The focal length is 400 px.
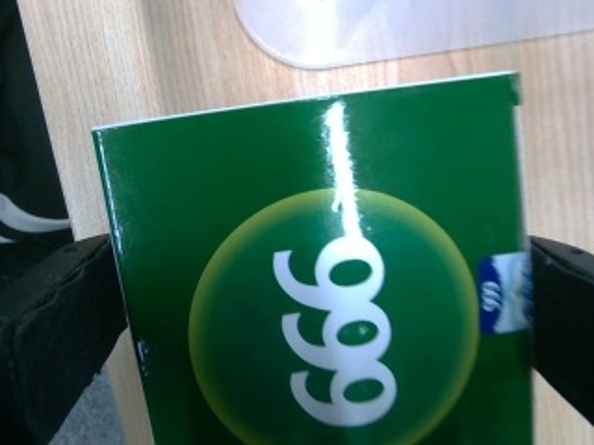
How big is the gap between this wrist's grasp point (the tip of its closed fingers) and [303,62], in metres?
0.07

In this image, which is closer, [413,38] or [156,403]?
[156,403]

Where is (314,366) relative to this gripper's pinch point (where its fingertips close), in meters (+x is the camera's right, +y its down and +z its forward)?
(0.000, 0.021, -0.035)

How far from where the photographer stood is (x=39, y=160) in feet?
0.73

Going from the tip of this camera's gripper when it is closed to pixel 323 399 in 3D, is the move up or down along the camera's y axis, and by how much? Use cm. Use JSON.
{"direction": "down", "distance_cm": 2.8}

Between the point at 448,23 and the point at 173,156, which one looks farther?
the point at 448,23

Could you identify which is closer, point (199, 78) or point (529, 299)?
point (529, 299)

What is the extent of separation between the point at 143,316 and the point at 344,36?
0.12 metres

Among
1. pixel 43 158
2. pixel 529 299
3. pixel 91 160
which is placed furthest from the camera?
pixel 43 158

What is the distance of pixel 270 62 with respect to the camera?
14.0 centimetres

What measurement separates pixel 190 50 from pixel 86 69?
35 mm

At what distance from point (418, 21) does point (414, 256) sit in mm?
106

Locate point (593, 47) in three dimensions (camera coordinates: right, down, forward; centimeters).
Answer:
(10.9, -6.5, 15.4)

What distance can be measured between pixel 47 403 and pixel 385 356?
0.193 ft

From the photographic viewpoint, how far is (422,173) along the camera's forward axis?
0.247 ft

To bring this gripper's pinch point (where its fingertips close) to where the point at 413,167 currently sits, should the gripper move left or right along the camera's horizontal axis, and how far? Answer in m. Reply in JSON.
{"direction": "right", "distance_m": 0.018}

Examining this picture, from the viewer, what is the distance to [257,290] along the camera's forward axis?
7.6 centimetres

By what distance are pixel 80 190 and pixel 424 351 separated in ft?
0.39

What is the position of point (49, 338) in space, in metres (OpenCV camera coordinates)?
(-0.040, 0.019, 0.063)

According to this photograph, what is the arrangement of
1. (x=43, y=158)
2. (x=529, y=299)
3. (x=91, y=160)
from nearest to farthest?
(x=529, y=299) → (x=91, y=160) → (x=43, y=158)

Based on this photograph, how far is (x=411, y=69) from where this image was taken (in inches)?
5.80

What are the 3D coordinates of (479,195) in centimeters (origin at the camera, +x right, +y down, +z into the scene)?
(3.4, -0.5, 7.7)

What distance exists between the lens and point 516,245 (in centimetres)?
7.9

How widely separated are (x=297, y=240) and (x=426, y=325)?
0.097ft

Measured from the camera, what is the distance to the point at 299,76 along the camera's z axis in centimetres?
14.3

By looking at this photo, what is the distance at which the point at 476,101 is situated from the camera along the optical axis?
0.243ft

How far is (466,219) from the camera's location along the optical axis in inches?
3.03
